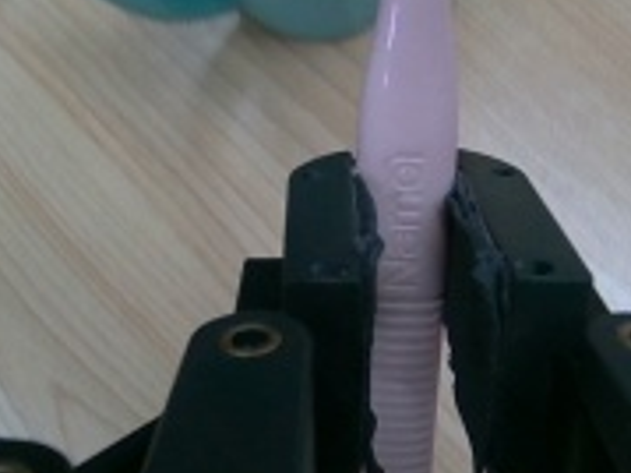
**Question:** Depth-wise, pixel 188,457 or pixel 86,139: which comes first?
**Answer:** Pixel 188,457.

**Question:** i need the depth for pixel 625,142
**Answer:** Roughly 216 mm.

**Question:** I'm trying to tell which is farther from the camera, pixel 583,231 or pixel 474,315.
**Answer:** Pixel 583,231.

